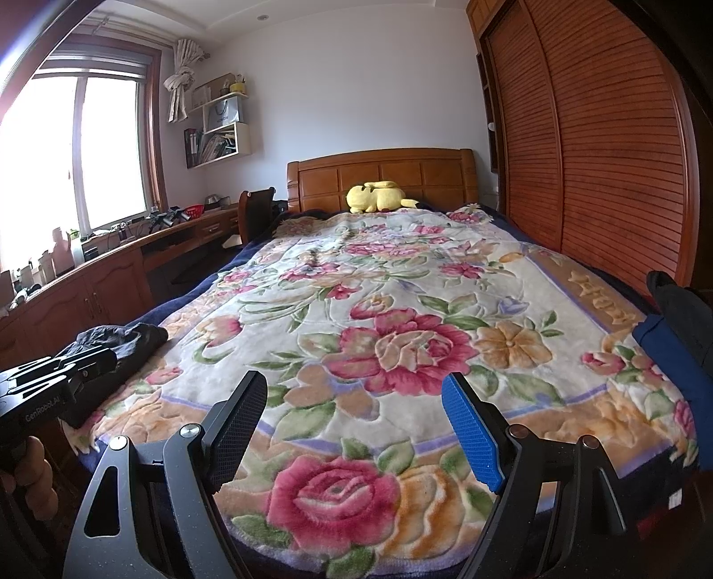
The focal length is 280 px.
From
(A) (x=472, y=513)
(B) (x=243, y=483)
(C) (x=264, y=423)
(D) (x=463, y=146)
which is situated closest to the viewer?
(A) (x=472, y=513)

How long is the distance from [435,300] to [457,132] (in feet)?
5.568

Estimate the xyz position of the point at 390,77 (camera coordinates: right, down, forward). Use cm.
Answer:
(26.4, -166.9, 153.4)

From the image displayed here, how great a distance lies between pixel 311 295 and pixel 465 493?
621 millimetres

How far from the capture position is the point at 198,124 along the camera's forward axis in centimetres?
169.4

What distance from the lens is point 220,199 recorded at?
2074 mm

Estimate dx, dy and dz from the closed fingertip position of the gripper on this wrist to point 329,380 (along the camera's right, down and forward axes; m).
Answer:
(-0.041, 0.086, 0.291)

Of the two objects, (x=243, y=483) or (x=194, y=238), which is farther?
(x=194, y=238)

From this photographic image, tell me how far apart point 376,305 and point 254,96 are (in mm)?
2173

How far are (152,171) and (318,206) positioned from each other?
1.337 meters

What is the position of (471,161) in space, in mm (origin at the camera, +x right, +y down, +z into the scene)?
(840, -1013, 1678)

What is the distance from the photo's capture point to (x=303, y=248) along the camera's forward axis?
1265 millimetres

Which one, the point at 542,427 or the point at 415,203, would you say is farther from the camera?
the point at 415,203

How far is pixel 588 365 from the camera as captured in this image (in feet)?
1.069

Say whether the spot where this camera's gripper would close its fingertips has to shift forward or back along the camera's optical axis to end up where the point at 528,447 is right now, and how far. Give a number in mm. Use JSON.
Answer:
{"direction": "back", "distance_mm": 67}

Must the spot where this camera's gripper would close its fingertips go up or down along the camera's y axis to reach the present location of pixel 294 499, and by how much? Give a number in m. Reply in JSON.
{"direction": "down", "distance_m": 0.162}

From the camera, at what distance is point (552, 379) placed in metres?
0.334

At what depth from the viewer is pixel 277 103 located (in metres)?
1.711

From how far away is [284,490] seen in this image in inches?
9.08

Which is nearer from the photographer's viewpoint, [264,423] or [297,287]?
[264,423]

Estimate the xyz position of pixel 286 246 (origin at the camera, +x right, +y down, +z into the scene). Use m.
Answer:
(-0.339, -0.278, 1.333)

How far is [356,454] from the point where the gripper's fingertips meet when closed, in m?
0.203

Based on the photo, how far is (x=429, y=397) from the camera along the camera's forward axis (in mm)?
359

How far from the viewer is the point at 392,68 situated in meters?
1.494

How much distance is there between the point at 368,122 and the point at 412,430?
204.9cm

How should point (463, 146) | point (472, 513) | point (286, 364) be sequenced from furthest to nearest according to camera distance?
point (463, 146) → point (286, 364) → point (472, 513)

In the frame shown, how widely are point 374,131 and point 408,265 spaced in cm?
144.7
